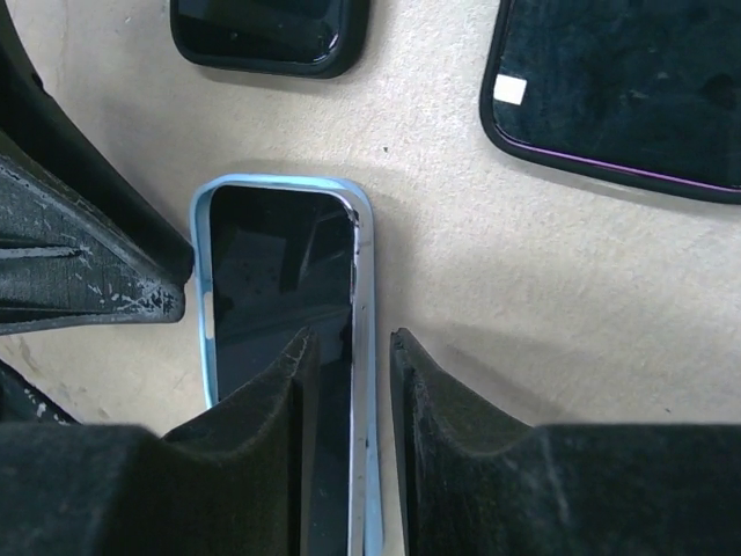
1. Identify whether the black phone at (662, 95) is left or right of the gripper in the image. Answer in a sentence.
To center on the black phone at (662, 95), the arm must translate right.
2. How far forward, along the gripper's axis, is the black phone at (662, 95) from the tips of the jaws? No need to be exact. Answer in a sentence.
Along where the gripper points, the separation between its tips and the black phone at (662, 95) is 0.02 metres.
